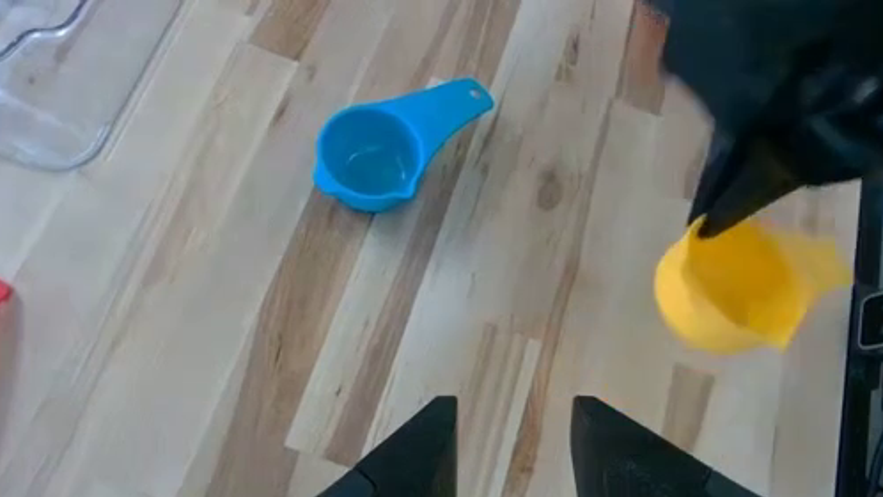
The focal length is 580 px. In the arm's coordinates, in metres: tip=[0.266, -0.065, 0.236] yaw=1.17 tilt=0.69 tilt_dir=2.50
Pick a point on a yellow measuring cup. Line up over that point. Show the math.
Yellow measuring cup: pixel (743, 281)
Going straight down, the gripper lands at: (409, 486)
Offset right in the picture ≈ 0.166 m
Offset up in the picture ≈ 0.102 m
Picture right, in the arm's axes = (cos(yaw), sin(yaw)) = (cos(1.17), sin(1.17)) = (0.390, 0.921)
Picture up, in the arm's axes = (-sin(yaw), cos(yaw)) = (-0.921, 0.390)
Move = offset right × picture right + offset up × picture up = 0.166 × (0.390, 0.921) + 0.102 × (-0.921, 0.390) = (-0.029, 0.193) m
Target = tip + move = (0.266, -0.065) + (-0.029, 0.193) = (0.237, 0.128) m
Length of the move = √((-0.029)² + 0.193²) = 0.195 m
Lined up before the move (within 0.02 m)? 0.195 ≥ 0.02, so no
